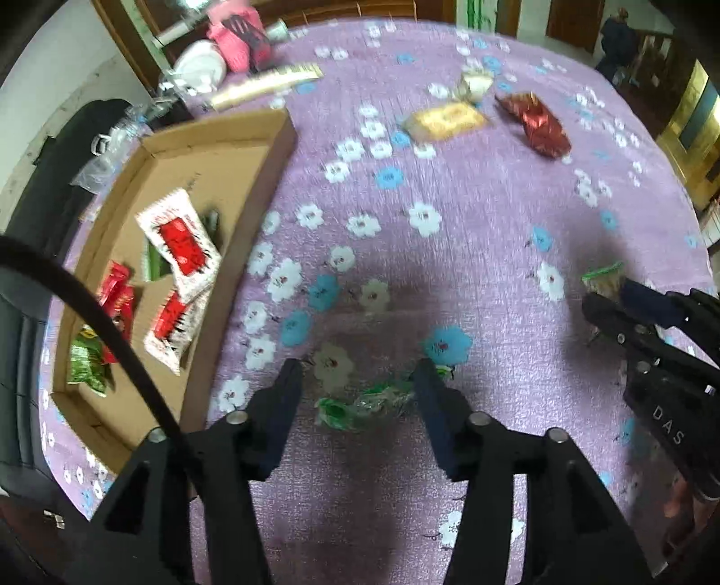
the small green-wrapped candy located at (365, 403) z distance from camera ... 5.5 in
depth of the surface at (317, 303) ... 6.3 in
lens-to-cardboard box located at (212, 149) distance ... 8.7 in
